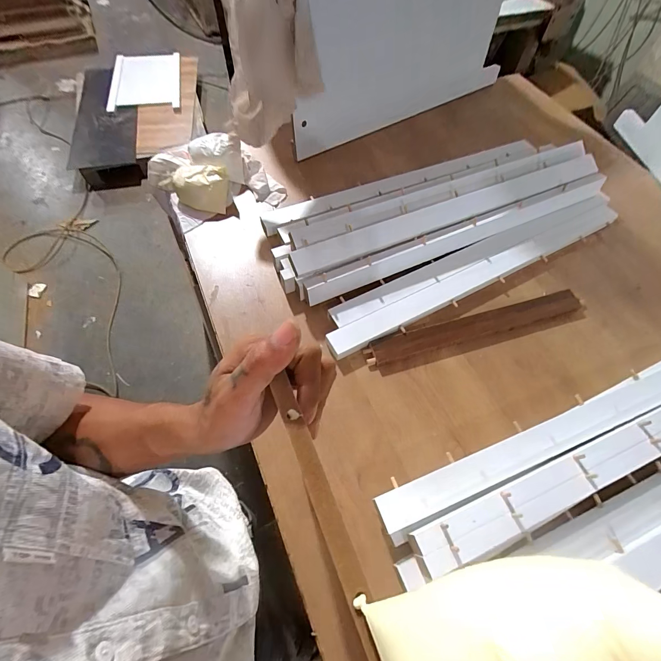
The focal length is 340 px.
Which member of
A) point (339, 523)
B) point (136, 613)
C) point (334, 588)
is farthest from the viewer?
point (334, 588)

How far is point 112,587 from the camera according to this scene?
232mm

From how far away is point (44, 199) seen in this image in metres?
2.053

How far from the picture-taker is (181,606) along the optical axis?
0.258 metres

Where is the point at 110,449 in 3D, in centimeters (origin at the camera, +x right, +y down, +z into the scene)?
(-19.1, 10.3, 29.4)

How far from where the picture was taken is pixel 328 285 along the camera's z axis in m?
0.659

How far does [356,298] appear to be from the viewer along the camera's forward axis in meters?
0.678

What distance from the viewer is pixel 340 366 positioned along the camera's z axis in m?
0.623

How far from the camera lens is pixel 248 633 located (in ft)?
1.104

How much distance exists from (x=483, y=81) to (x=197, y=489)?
1.411 metres

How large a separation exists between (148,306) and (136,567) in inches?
67.45

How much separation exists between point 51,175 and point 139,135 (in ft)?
2.033

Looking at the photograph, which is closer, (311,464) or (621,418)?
(311,464)

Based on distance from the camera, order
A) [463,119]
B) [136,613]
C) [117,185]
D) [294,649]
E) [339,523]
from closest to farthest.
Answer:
[339,523], [136,613], [294,649], [463,119], [117,185]

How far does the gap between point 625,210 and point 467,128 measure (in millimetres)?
530

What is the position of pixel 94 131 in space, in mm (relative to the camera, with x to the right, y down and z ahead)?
(-1516, -1278, 2172)

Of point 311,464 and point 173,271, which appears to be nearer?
point 311,464

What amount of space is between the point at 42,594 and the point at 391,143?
112.3 cm

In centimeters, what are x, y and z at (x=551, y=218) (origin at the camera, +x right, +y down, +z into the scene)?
(52.0, -26.3, 79.5)

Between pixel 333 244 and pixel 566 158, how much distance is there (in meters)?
0.652

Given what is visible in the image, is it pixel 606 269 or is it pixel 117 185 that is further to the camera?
pixel 117 185

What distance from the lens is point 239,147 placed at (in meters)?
0.834

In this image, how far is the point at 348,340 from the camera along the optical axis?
0.632 m
